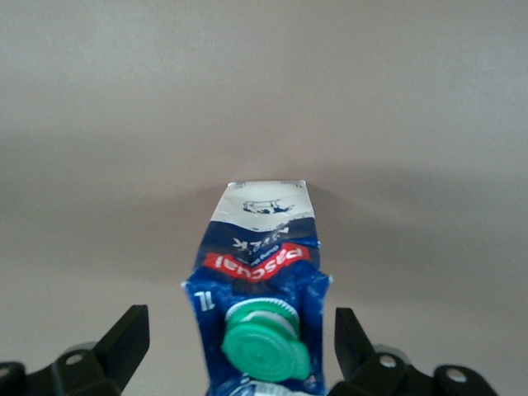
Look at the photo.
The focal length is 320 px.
Is the green cap seen at [262, 346] less than 2 centimetres away from the gripper tips or not? No.
